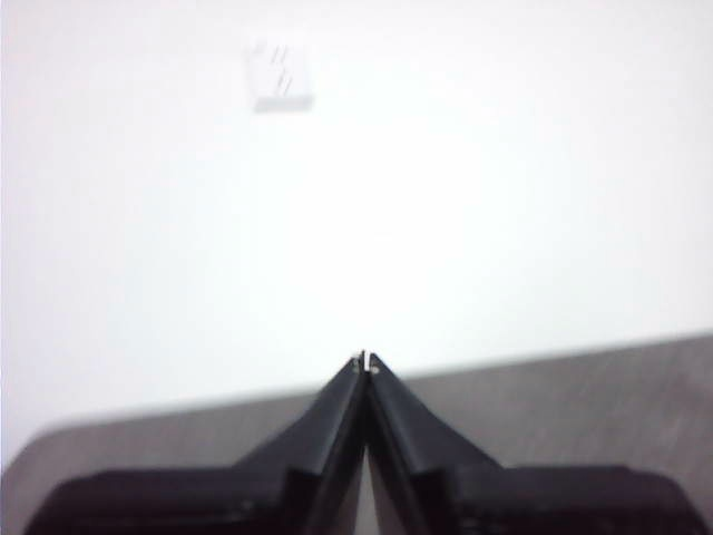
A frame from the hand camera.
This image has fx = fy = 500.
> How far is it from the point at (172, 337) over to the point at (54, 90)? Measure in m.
0.366
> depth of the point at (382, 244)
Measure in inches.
31.1
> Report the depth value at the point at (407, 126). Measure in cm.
75.6
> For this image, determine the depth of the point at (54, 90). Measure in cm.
65.9
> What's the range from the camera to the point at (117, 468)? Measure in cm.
65.8
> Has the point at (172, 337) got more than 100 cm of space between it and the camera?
no
